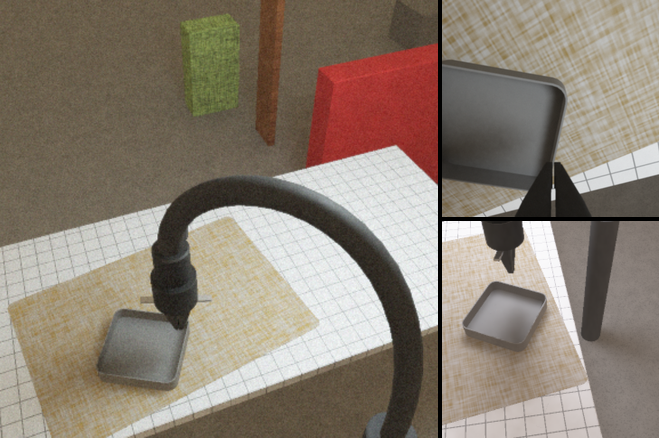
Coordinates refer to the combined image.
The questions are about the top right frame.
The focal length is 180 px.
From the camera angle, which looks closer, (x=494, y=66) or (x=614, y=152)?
(x=494, y=66)

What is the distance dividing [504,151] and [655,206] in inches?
49.94

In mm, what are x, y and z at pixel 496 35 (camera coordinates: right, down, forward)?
(-61, -82, 199)

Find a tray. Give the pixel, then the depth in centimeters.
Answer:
[490, 123], 23.7 centimeters

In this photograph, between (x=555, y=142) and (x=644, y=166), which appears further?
(x=644, y=166)

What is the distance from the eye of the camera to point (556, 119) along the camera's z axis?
23.3 centimetres

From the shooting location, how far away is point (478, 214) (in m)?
0.308

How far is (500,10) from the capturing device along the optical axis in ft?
0.623

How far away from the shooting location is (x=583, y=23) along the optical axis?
7.62 inches

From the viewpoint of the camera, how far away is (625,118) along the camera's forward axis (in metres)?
0.235

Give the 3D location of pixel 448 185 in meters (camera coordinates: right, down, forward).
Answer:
(-0.163, 0.122, 0.282)

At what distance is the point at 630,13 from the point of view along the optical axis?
0.622 ft

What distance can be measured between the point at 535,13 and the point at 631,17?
0.102 m

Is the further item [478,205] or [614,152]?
[478,205]

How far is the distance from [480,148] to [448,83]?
0.097 metres

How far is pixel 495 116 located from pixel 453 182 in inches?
5.59

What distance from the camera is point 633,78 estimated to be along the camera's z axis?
0.706ft

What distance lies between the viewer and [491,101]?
0.738 feet
